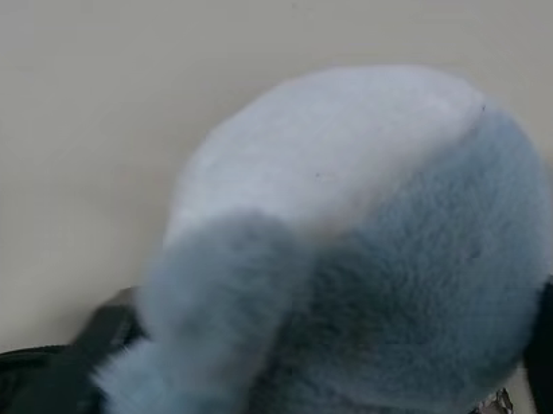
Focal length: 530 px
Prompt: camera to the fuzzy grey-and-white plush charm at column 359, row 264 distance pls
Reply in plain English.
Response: In camera coordinates, the fuzzy grey-and-white plush charm at column 359, row 264 has a depth of 2.7 inches.

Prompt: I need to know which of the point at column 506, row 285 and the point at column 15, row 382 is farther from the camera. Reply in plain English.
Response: Between the point at column 506, row 285 and the point at column 15, row 382, the greater distance from the camera belongs to the point at column 15, row 382.

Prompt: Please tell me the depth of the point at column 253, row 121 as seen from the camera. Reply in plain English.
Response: The camera depth at the point at column 253, row 121 is 3.2 inches.

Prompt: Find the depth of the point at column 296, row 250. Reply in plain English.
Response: The point at column 296, row 250 is at a depth of 2.5 inches.

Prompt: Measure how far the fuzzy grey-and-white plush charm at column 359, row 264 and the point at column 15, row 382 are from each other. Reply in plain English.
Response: The fuzzy grey-and-white plush charm at column 359, row 264 and the point at column 15, row 382 sit about 3.9 inches from each other.

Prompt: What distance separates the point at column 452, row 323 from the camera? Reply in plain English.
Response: The point at column 452, row 323 sits 3.0 inches from the camera.

